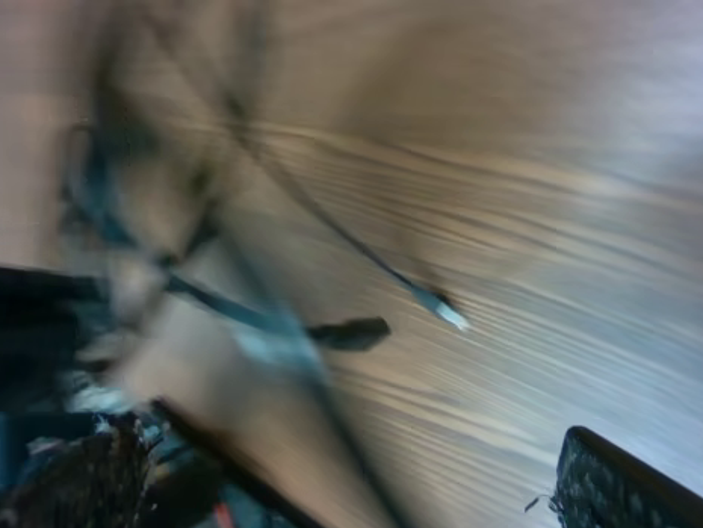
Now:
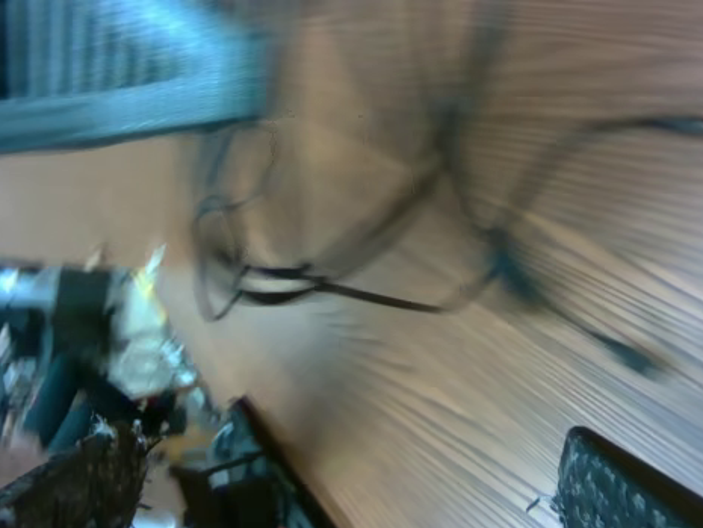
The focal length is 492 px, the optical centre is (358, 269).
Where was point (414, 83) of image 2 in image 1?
[188, 37]
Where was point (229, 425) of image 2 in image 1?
[153, 427]
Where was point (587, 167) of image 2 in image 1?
[344, 70]
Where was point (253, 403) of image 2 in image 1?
[169, 402]
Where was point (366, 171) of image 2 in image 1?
[180, 140]
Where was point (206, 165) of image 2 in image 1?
[51, 184]
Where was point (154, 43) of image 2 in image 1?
out of view
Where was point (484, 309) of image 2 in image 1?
[312, 237]
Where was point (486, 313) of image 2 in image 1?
[314, 241]
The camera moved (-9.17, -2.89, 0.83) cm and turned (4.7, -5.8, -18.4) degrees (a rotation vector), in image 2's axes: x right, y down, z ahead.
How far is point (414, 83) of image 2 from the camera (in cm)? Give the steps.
Same point in image 1: (188, 37)
Lens distortion: small
Corrected for the turn = (188, 37) rotated by (-4.7, 5.8, 18.4) degrees = (316, 57)
Shift in x = 316 − 414 = -98 px
Pixels from centre = 316 − 358 = -42 px
Depth = (focal length × move right − pixels from centre × move ahead) / shift = (492 × (-9.17) − (-42) × 0.83) / (-98) = (-4511.64 − (-34.86)) / (-98) = -4476.78 / (-98) = 45.7 cm
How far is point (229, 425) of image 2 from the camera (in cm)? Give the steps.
Same point in image 1: (153, 427)
Lens distortion: small
Corrected for the turn = (153, 427) rotated by (-4.7, 5.8, 18.4) degrees = (160, 400)
Shift in x = 160 − 229 = -69 px
Pixels from centre = 160 − 358 = -198 px
Depth = (focal length × move right − pixels from centre × move ahead) / shift = (492 × (-9.17) − (-198) × 0.83) / (-69) = (-4511.64 − (-164.34)) / (-69) = -4347.3 / (-69) = 63.0 cm
